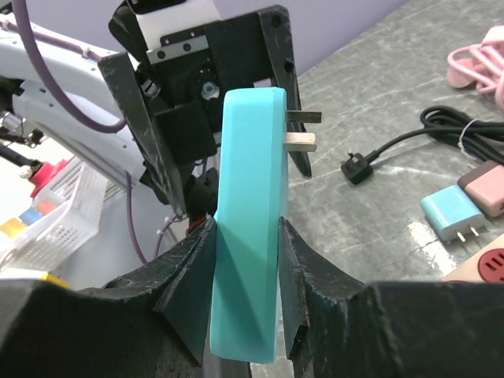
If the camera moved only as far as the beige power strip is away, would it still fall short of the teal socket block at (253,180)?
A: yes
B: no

B: no

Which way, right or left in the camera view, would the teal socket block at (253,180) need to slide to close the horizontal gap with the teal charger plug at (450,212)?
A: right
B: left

A: right

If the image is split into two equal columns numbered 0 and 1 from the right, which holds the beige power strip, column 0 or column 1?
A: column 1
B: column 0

B: column 0

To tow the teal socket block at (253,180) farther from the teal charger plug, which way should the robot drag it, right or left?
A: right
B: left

B: left

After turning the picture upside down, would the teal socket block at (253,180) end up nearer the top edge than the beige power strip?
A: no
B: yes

A: no

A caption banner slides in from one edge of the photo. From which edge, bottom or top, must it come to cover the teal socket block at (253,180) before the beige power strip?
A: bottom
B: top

B: top

